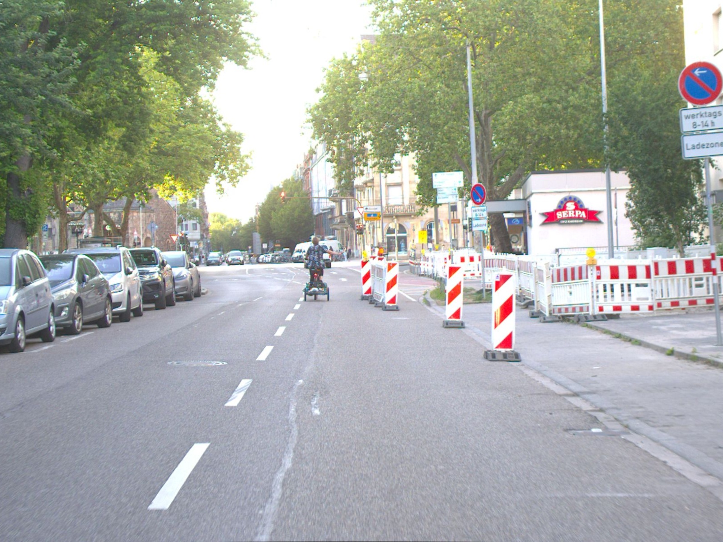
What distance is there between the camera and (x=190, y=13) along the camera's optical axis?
45.0m

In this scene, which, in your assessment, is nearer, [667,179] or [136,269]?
[136,269]

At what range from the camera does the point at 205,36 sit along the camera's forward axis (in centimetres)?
4549

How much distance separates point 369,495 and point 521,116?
63126 millimetres

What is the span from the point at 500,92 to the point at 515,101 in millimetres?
1842

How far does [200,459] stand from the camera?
11006 mm

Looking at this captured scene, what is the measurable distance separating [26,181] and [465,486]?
3954cm

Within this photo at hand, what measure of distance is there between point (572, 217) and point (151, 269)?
1346 inches

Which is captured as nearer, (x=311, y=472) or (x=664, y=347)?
(x=311, y=472)

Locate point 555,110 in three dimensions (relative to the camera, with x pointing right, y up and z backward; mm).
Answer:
(9270, 7610, -73952)

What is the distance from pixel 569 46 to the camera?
74.3 m

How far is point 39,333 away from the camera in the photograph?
24033mm

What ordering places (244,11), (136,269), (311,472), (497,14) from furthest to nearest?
(497,14) > (244,11) > (136,269) > (311,472)

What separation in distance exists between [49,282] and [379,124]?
5043cm

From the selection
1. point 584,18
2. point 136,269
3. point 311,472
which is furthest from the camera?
point 584,18

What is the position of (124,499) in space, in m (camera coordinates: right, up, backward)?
(-1.41, -1.35, -9.20)

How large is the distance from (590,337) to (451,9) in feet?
163

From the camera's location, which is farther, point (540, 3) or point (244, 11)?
point (540, 3)

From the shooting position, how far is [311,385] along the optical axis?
56.2 ft

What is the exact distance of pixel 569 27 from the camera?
73.8m

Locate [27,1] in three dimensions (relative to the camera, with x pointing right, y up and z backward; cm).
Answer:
(-755, 607, -3495)

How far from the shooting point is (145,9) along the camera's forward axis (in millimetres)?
45289

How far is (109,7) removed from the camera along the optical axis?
149 ft
